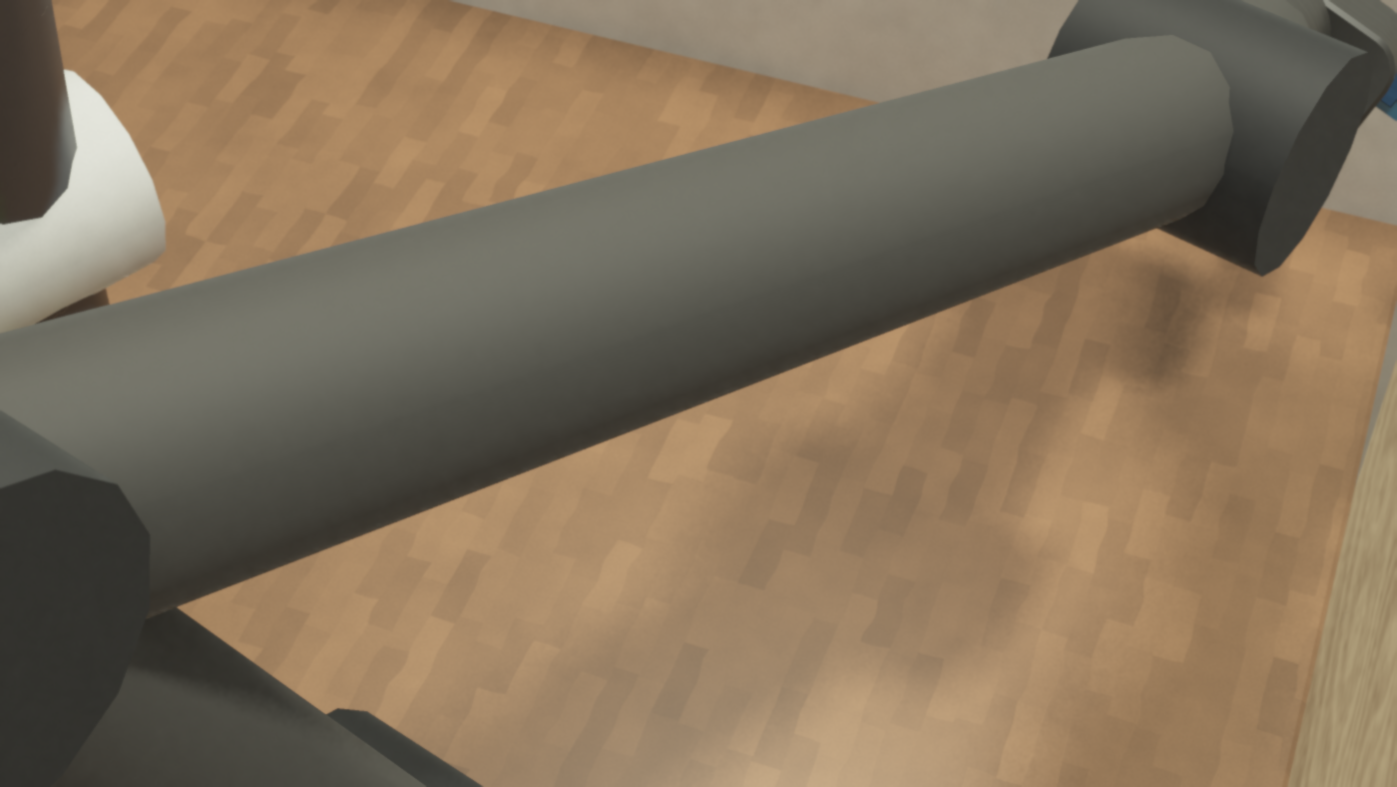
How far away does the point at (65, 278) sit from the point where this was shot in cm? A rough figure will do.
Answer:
80 cm
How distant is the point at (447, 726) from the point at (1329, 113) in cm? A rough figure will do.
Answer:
36 cm
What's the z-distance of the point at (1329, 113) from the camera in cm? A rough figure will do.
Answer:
68 cm
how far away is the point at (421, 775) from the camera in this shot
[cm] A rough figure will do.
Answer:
61 cm
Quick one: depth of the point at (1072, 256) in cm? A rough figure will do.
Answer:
63 cm
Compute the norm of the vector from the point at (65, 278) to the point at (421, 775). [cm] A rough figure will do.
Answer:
28 cm
